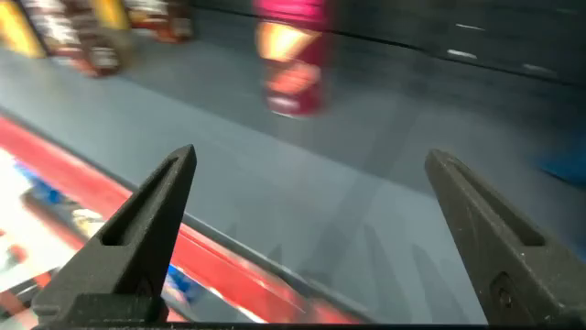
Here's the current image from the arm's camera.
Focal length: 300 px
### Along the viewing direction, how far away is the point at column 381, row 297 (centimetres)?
21.3

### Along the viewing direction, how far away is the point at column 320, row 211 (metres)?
0.266

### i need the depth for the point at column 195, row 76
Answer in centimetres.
43.2

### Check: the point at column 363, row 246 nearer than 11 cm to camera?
No

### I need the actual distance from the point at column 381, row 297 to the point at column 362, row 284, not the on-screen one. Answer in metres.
0.015

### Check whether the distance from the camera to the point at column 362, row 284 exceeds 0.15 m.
Yes

